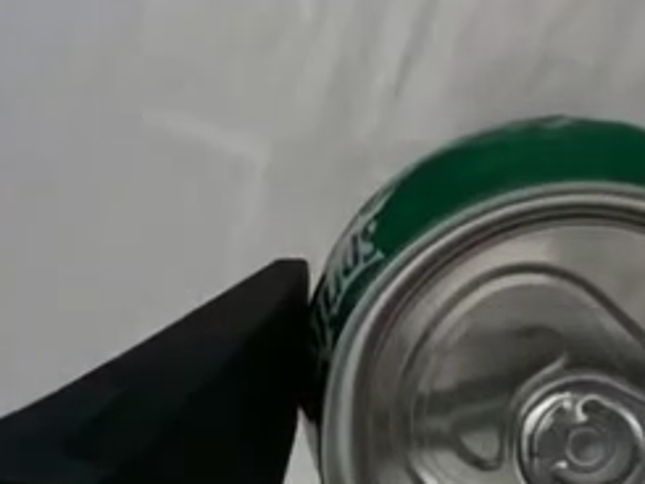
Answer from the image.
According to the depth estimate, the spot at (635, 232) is 87 mm from the camera.
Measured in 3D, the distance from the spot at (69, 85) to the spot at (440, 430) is 163 mm.
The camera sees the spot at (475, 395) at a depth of 91 mm.
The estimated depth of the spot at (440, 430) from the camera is 91 mm.
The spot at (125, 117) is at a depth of 221 mm.
